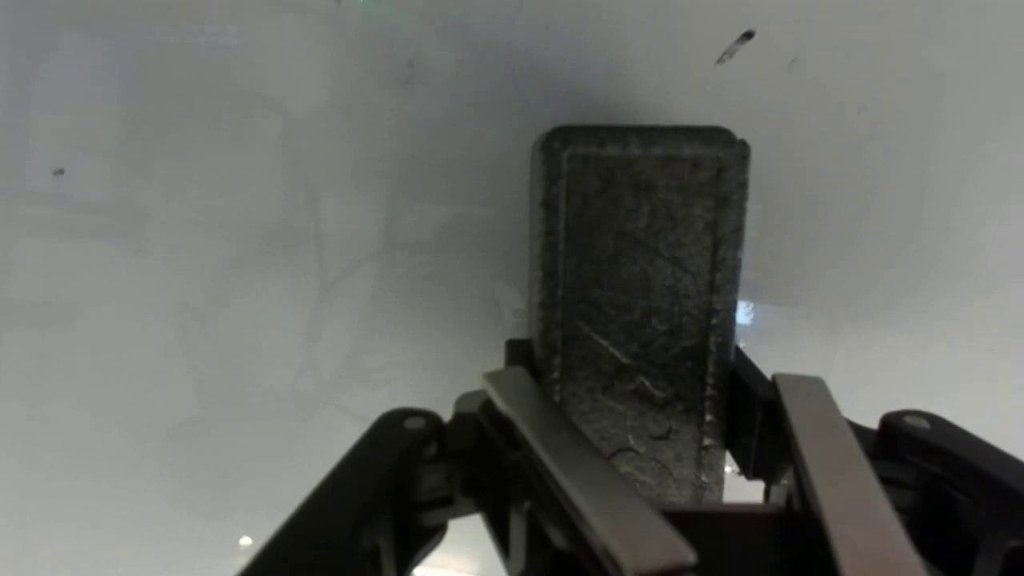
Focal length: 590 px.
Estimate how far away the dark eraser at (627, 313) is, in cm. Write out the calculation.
Real span ≈ 4.9 cm
Edges: (529, 312), (735, 316)
Span in pixels = √((735 − 529)² + (316 − 312)²) = 206 px
Depth = focal length × real span ÷ span in pixels = 590 × 4.9 ÷ 206 = 14.0 cm
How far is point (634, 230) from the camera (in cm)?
13.7
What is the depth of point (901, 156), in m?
0.186
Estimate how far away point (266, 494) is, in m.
0.206
